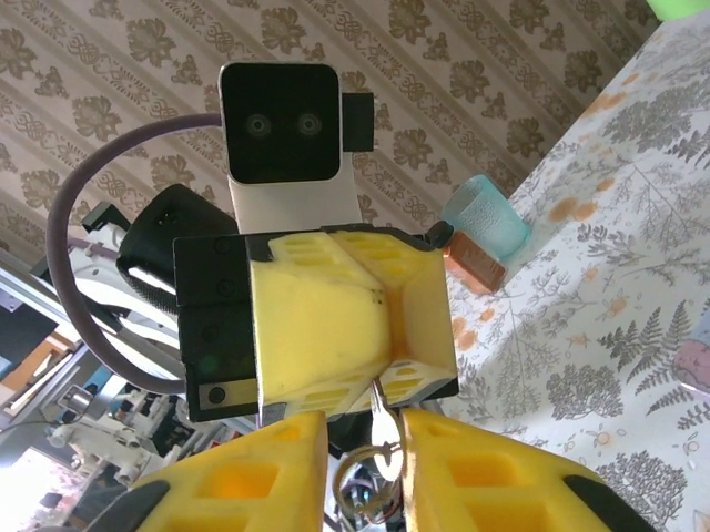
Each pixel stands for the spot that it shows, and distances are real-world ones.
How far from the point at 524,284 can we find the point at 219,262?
0.429 meters

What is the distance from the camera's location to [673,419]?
0.280 metres

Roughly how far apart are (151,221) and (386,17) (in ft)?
1.940

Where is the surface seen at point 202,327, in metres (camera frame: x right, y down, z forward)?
(-0.055, 0.022, 0.151)

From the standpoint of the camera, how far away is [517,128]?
729mm

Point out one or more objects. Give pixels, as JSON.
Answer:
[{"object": "key", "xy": [378, 416]}]

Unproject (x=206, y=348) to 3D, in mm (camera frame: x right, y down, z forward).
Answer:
(-53, 29, 152)

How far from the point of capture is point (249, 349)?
15.5 cm

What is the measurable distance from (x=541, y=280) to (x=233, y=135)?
16.42 inches

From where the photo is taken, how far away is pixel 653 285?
1.173 ft

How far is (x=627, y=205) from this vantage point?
44.4 centimetres

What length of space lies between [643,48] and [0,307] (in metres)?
1.106

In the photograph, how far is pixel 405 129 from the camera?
2.324ft

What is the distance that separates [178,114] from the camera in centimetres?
66.1

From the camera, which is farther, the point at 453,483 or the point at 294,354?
the point at 294,354

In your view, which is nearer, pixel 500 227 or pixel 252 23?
pixel 500 227

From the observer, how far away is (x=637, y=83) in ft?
1.905
